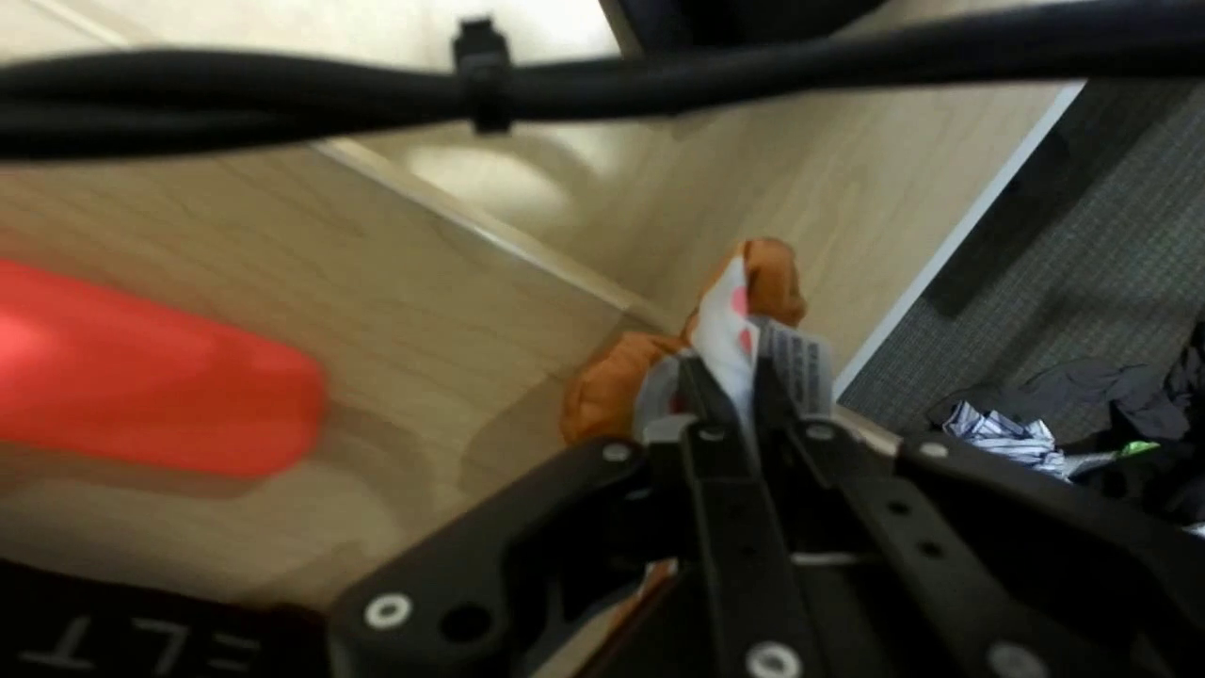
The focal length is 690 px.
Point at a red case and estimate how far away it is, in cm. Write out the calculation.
Pixel: (160, 373)
Edges: (135, 462), (168, 307)
Span in pixels = √((168 - 135)² + (462 - 307)²) = 158 px
True span ≈ 3.8 cm
Depth = focal length × true span / span in pixels = 690 × 3.8 / 158 = 16.6 cm
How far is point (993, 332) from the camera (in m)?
1.178
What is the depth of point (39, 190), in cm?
14.5
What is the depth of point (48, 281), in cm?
14.7
